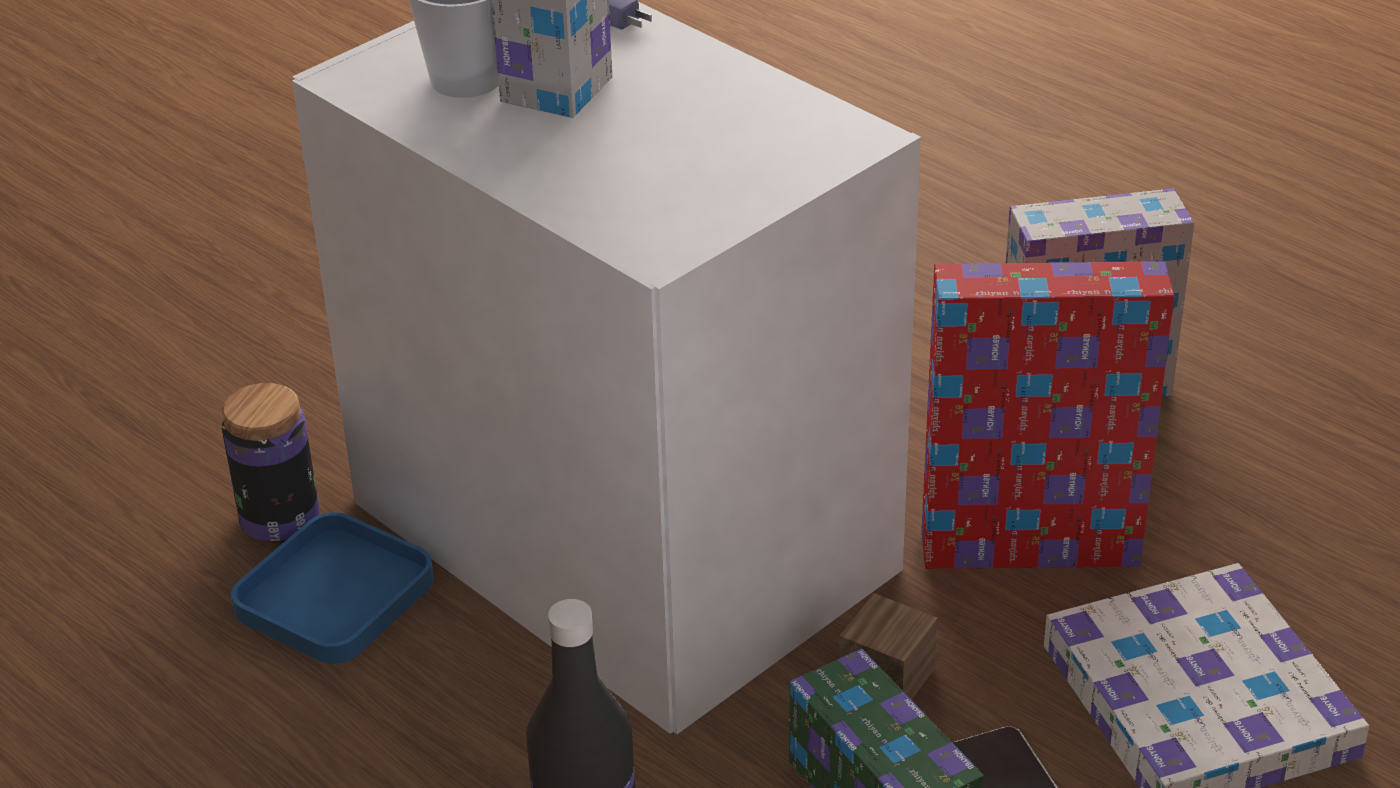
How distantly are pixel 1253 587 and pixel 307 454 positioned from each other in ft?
2.75

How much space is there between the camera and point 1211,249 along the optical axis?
2467mm

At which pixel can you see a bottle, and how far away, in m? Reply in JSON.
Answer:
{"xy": [578, 714], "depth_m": 1.642}

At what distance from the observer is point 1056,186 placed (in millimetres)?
2569

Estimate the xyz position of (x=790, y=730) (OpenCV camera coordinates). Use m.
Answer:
(0.072, 0.269, 1.880)

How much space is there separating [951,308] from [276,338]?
789 mm

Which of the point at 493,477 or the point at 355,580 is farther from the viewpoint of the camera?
the point at 355,580

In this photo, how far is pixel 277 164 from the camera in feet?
8.66

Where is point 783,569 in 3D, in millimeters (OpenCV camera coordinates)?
(69, 145, 1940)

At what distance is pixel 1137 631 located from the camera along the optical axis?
1962mm

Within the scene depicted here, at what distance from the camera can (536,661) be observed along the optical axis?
200.4 centimetres

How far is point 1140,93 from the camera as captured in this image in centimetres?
272.0

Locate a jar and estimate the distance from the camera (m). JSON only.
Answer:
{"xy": [269, 461], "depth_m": 2.069}

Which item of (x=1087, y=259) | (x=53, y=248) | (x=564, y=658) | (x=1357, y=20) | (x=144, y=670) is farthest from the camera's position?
(x=1357, y=20)

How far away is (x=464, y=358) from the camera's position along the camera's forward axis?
1899mm

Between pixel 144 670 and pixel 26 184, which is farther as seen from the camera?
pixel 26 184

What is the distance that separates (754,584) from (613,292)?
0.34 meters

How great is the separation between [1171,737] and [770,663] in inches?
13.45

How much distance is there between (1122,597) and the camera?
1995 millimetres
